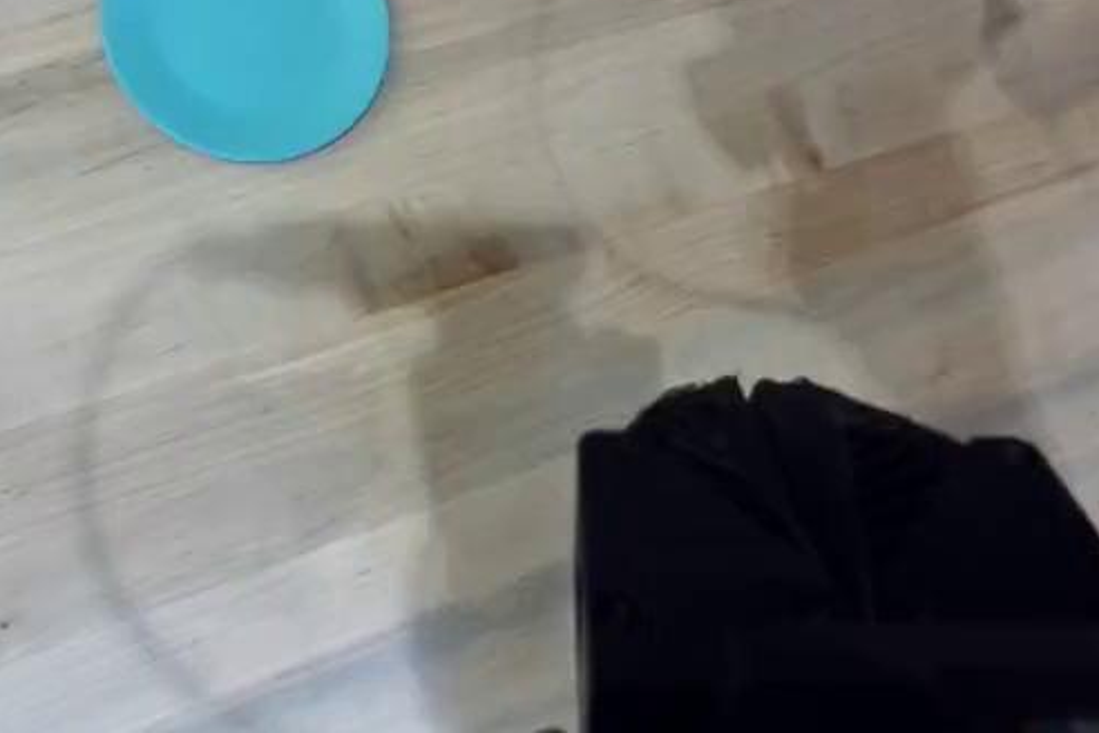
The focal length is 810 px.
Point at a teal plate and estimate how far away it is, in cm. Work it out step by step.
Position in the image: (246, 39)
Edge pixels: (103, 45), (387, 45)
Size in pixels = 387 - 103 = 284 px
Real size ≈ 11.3 cm
Distance from the camera = focal length * real size / size in pixels = 810 * 11.3 / 284 = 32.2 cm
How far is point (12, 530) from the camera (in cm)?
33.4
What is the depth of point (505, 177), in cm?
37.5
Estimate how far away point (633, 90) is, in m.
0.387
